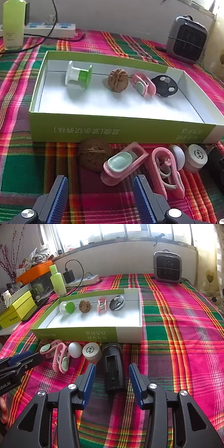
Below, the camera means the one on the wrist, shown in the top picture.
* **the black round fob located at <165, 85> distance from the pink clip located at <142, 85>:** 4.3 cm.
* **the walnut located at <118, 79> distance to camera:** 23.6 cm.
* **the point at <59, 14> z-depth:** 54.2 cm.
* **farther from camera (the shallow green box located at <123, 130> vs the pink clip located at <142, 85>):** The pink clip.
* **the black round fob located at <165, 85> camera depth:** 27.1 cm.
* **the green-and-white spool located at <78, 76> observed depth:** 22.5 cm.
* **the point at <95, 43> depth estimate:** 42.4 cm.
